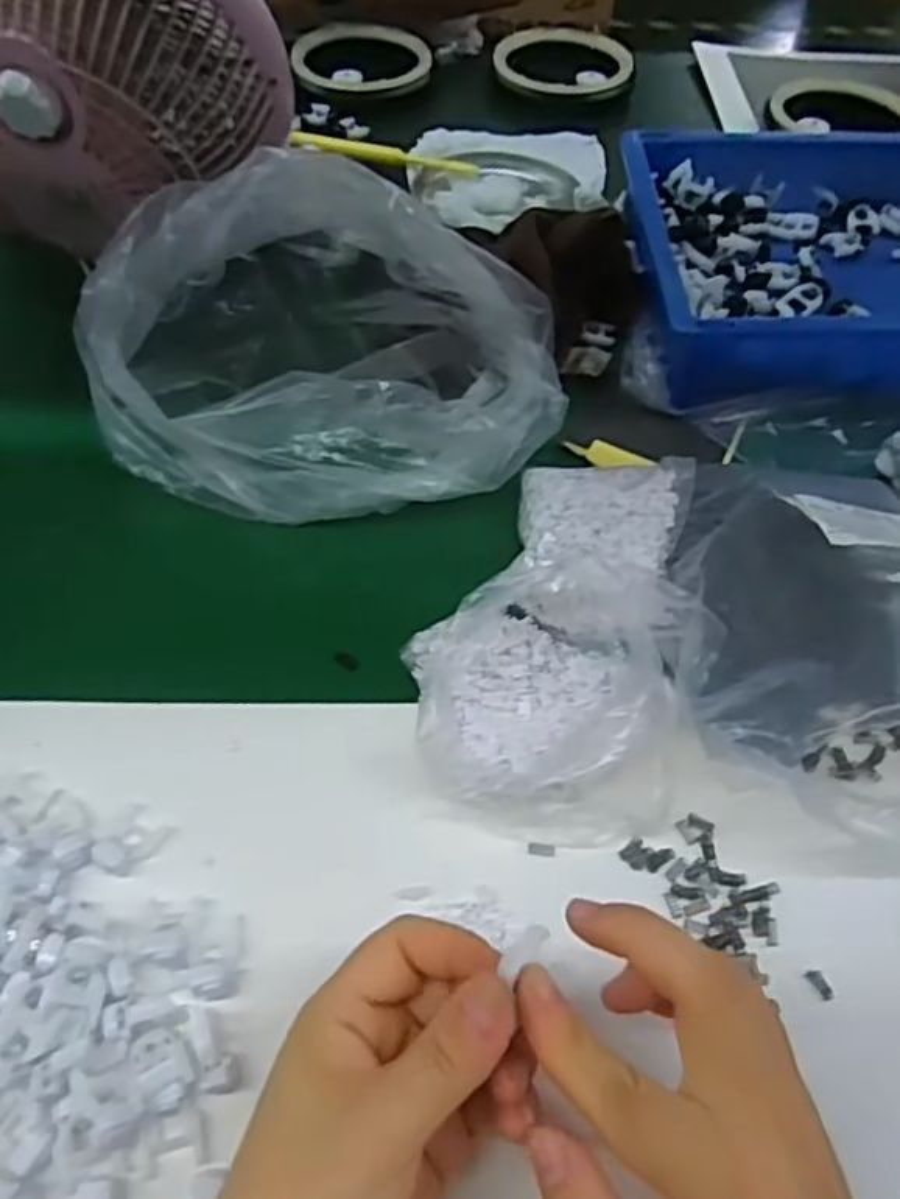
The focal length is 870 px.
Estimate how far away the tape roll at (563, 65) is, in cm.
80.1
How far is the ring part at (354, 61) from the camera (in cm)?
79.0
